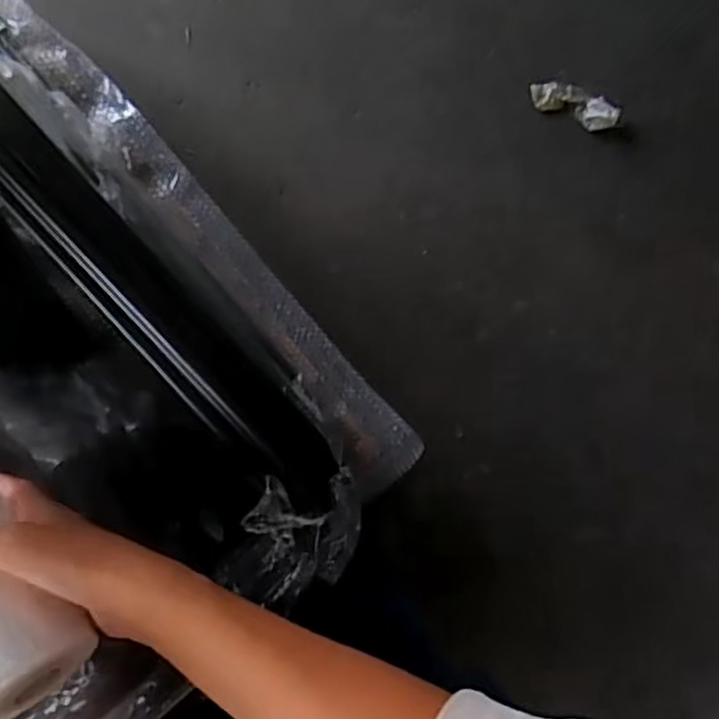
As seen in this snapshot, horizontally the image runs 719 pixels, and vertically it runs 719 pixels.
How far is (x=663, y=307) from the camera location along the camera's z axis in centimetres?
132.3

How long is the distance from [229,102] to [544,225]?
0.62 metres

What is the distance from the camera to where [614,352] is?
4.321 feet

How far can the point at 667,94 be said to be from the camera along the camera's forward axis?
127.1 cm

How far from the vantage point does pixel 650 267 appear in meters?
1.32

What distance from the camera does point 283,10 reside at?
1.23m

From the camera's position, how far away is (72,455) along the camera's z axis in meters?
0.60

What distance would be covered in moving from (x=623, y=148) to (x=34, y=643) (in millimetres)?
1263

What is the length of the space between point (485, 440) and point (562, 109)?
2.078ft

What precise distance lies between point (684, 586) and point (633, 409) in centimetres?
35.4

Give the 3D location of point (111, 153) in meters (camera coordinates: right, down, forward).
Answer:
(-0.378, -0.314, 1.044)

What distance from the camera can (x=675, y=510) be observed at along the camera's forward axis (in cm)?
131.9

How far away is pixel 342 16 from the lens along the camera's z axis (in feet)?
4.02

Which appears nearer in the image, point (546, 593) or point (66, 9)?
point (66, 9)

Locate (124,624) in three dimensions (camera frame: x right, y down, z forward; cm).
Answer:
(-11.3, 12.7, 33.0)

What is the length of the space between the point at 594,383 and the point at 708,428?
22.3 centimetres

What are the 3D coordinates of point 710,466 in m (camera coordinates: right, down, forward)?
(0.657, 0.199, 1.281)

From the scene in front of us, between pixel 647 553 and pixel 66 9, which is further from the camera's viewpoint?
pixel 647 553

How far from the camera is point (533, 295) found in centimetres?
130.6

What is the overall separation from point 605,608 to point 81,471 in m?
1.08
